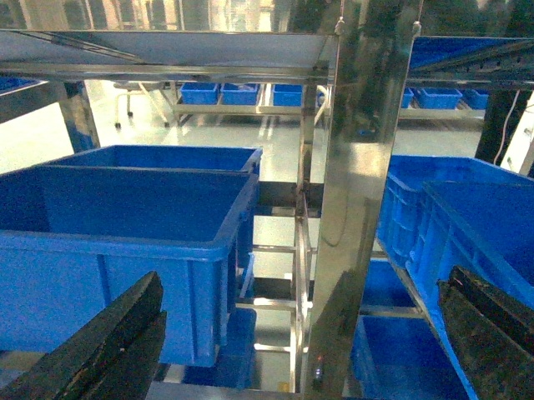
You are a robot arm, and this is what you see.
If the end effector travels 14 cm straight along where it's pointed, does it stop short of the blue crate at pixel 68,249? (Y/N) Y
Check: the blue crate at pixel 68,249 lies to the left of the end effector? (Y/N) Y
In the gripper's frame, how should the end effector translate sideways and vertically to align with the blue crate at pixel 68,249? left 22.0 cm; down 14.4 cm
